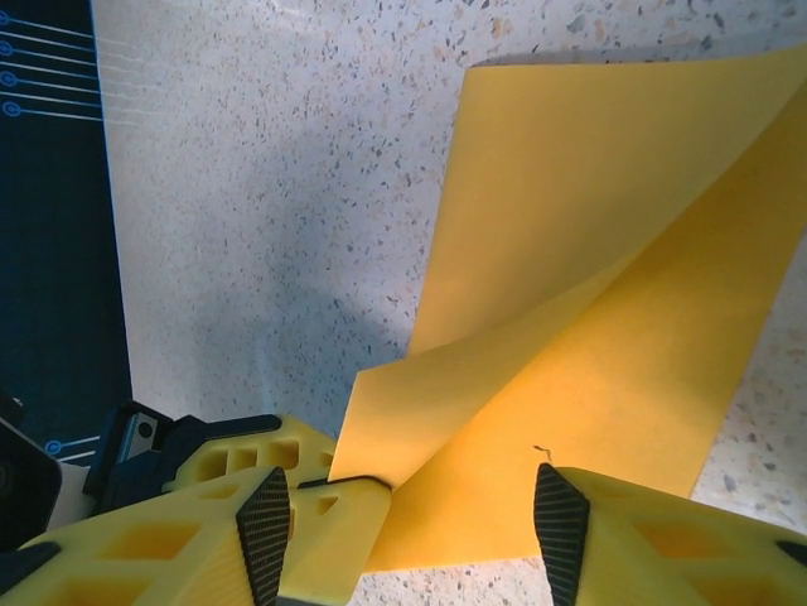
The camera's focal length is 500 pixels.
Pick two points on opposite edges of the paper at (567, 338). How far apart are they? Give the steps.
True size ≈ 14.3 cm
Endpoints: (488, 558), (667, 63)
Apparent size = sqrt((667 - 488)^2 + (558 - 63)^2) = 526 px
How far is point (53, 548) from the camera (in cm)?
6.2
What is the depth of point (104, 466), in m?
0.167
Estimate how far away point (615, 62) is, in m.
0.111
